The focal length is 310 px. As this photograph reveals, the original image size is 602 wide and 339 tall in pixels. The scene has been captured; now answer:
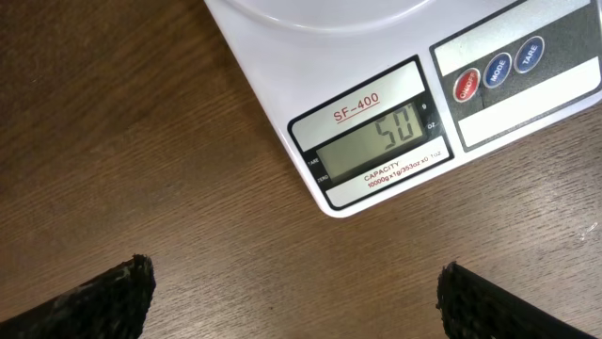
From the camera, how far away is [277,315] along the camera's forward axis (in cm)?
20.7

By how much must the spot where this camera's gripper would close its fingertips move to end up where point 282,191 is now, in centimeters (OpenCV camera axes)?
(-1.0, -2.1, 8.7)

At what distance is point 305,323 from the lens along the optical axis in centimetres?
20.7

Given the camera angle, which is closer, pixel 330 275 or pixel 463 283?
pixel 463 283

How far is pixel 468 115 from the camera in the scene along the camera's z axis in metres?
0.148

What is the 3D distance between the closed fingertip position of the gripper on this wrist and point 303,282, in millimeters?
111

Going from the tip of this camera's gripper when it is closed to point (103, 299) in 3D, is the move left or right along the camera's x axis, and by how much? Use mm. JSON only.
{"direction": "left", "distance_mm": 46}

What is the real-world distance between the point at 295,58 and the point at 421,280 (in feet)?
0.505

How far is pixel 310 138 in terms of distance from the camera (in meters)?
0.151

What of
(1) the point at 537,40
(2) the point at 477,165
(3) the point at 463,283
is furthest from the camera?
(2) the point at 477,165

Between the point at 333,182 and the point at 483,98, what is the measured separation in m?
0.082

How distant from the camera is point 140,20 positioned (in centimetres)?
16.0

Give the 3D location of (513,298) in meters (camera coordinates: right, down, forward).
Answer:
(0.049, 0.030, 0.071)

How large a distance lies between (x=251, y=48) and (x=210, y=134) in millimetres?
58

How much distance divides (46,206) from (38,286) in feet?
0.210

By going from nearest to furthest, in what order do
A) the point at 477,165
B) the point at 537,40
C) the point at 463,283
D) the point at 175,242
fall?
the point at 463,283 < the point at 537,40 < the point at 477,165 < the point at 175,242

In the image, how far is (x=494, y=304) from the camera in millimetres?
73

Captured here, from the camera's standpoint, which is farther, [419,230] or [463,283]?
[419,230]

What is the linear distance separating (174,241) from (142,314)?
0.111m

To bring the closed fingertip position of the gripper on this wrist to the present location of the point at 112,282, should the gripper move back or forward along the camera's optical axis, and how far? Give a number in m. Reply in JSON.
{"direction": "back", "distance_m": 0.019}

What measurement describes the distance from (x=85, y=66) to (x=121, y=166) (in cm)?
5.9

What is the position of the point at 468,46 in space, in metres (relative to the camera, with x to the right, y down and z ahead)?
(0.075, -0.055, 0.136)

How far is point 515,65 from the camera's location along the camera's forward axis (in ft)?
0.454

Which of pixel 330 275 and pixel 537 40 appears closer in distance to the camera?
pixel 537 40

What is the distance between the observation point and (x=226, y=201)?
0.609 ft

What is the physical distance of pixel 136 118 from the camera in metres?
0.175

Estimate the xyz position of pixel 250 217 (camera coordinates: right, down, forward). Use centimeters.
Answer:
(-3.1, 2.9, 18.8)
